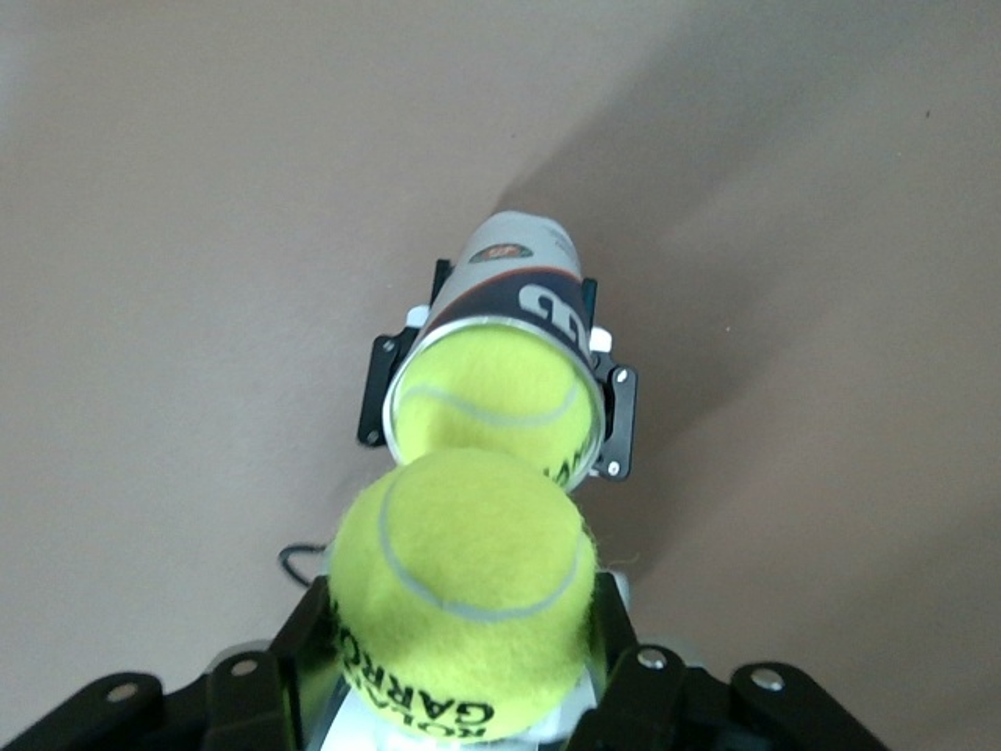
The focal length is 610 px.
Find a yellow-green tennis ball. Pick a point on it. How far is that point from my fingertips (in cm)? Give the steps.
Where the fingertips would meet: at (464, 598), depth: about 16.4 cm
Yellow-green tennis ball: at (463, 559), depth: about 12.3 cm
Ahead = object depth - fingertip depth = 12.3 - 16.4 = -4.1 cm
Right of the fingertips: about 0.3 cm
Down from the fingertips: about -2.3 cm
Distance = sqrt(ahead^2 + right^2 + down^2) = sqrt((-4.1)^2 + 0.3^2 + (-2.3)^2) = 4.7 cm
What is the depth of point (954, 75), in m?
0.327
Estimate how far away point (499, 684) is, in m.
0.119
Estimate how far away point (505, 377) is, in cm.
17.4
